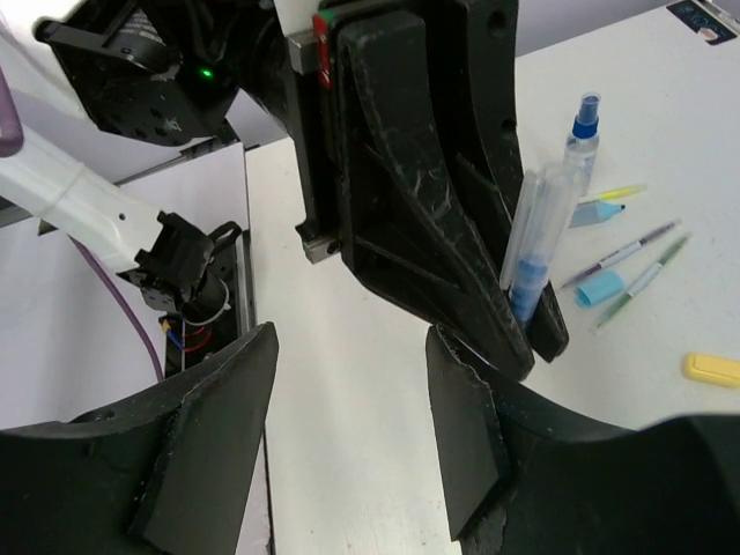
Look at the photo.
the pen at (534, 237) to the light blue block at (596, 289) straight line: 367 millimeters
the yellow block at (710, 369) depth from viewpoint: 385 millimeters
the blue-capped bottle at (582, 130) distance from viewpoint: 445 millimeters
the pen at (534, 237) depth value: 127 millimeters
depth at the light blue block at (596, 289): 448 millimeters
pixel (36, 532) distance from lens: 48 millimeters
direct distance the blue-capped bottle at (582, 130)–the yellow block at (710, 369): 248 millimeters
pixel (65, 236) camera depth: 726 millimeters
